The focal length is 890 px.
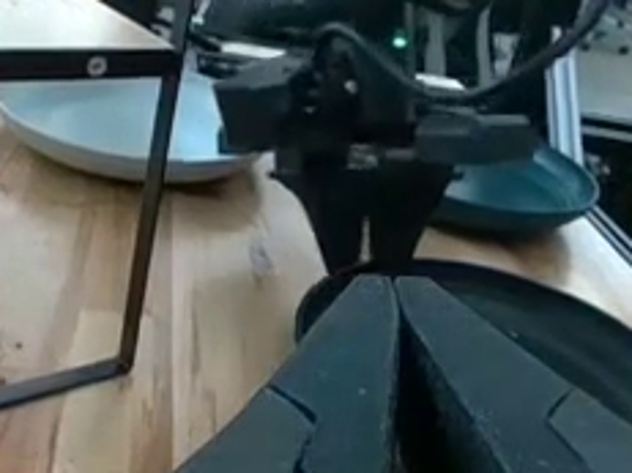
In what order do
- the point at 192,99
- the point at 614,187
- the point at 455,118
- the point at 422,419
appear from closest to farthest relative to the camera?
the point at 422,419, the point at 455,118, the point at 192,99, the point at 614,187

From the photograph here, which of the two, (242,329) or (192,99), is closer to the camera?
(242,329)

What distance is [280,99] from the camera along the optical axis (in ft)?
1.314

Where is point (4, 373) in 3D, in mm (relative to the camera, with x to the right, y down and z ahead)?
(-133, 58, 383)

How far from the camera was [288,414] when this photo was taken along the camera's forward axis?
0.070 metres

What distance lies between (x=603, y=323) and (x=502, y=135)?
0.135m

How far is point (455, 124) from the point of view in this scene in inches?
15.88

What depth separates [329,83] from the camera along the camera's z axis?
41.4cm

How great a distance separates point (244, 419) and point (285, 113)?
1.116ft

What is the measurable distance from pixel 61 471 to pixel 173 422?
54 mm

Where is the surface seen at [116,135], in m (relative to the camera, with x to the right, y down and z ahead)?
(-0.136, -0.070, 0.603)

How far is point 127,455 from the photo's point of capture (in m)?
0.356

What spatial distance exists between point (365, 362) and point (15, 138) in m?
0.565

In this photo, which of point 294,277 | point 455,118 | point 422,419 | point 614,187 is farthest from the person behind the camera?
point 614,187

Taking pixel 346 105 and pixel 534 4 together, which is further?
pixel 534 4

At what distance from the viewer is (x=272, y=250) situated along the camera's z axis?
53.3 centimetres

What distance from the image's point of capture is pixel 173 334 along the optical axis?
0.434 m

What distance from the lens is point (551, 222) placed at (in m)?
0.607

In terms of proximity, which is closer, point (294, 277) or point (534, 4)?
point (294, 277)

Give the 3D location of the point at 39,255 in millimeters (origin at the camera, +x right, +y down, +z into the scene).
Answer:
(-146, 10, 471)

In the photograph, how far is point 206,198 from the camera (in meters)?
0.578

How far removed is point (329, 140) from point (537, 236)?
0.258 m
